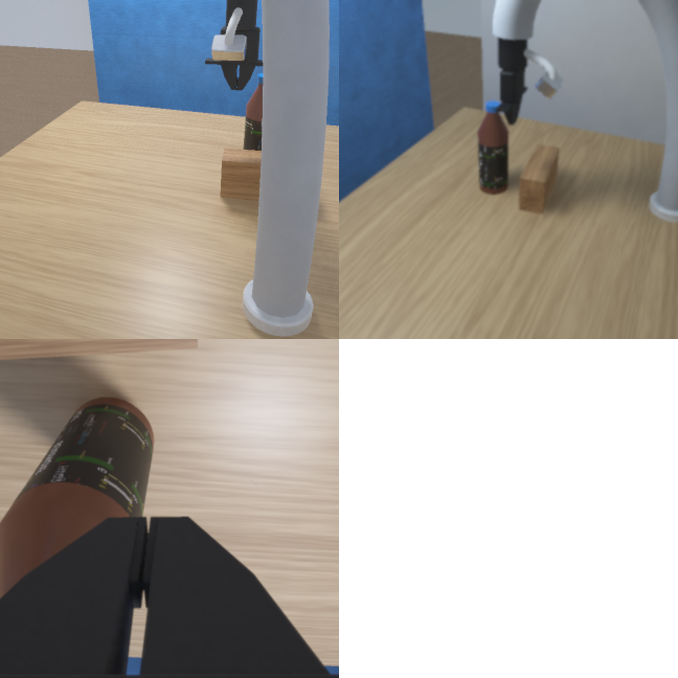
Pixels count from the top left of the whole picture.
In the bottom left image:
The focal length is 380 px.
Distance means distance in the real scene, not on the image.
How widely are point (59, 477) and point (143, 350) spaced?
0.07m

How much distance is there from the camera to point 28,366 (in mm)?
263

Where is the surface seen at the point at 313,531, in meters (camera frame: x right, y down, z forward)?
(0.128, 0.020, 0.334)

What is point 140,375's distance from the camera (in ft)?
0.86

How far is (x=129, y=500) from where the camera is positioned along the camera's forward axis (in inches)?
7.53

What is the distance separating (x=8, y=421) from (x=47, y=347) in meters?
0.12

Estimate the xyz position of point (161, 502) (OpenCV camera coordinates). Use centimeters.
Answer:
(-0.6, -0.5, 32.3)

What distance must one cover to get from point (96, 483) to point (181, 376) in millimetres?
124

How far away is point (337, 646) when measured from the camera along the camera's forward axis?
0.42 m

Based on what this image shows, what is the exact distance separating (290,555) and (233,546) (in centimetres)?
5.5

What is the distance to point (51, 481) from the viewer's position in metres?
0.18

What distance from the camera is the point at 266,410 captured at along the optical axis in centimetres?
27.4

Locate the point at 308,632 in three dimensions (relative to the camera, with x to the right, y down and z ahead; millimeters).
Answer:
(153, 136, 412)

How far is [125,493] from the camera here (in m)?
0.19

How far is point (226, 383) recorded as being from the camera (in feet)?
0.87

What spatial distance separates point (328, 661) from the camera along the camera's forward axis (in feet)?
1.45
